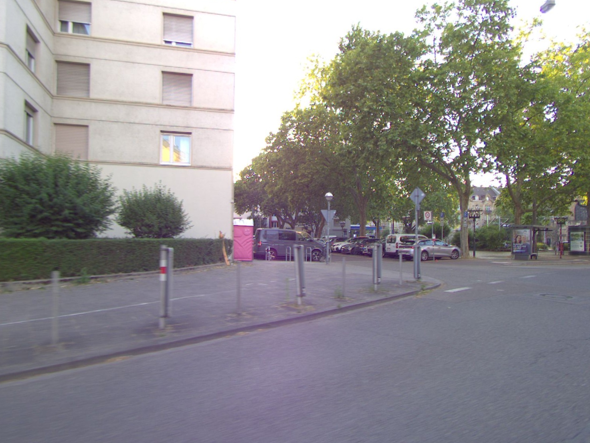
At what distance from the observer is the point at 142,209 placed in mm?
14446

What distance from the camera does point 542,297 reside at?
9659mm

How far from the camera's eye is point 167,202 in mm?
15069

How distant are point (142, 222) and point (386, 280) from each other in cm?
891

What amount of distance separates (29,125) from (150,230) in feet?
26.5

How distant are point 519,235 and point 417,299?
2498 centimetres

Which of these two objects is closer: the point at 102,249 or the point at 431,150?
the point at 102,249

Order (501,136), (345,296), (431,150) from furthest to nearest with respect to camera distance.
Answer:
(431,150) > (501,136) > (345,296)

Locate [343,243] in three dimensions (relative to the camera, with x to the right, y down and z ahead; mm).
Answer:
(4469, 2004, 37456)

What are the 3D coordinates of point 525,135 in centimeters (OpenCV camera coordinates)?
(1573, -568, 2831)

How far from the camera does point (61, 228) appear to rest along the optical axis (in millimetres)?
11091

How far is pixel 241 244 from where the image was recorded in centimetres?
2168

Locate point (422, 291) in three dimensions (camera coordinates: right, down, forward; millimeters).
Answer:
(3166, 1697, 10093)

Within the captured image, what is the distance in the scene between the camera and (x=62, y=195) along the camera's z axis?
10.6 metres

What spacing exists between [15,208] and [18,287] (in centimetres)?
321

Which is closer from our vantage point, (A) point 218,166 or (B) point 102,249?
(B) point 102,249

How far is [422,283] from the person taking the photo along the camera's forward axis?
1124cm

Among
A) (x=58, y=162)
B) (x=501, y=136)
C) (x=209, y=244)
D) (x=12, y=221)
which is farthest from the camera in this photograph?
(x=501, y=136)

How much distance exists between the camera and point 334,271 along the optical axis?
14.0 meters

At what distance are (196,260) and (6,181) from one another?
647 cm

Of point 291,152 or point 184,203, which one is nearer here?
point 184,203

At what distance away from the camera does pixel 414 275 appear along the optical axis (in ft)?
42.1

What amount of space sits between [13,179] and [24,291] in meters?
4.18
